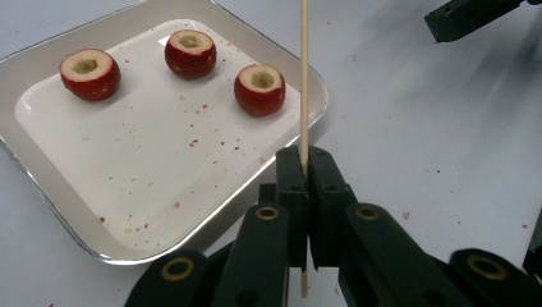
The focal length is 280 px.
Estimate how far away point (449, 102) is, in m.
0.198
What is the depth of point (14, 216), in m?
0.130
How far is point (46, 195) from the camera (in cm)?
11.8
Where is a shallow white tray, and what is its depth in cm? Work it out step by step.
Pixel: (139, 160)
Edge pixels: (41, 189), (257, 32)
Size in pixels = √((257 - 41)² + (189 - 32)²) = 267 px
Physical size ≈ 15.0 cm
Distance from the camera = focal length · physical size / size in pixels = 280 · 15.0 / 267 = 15.7 cm
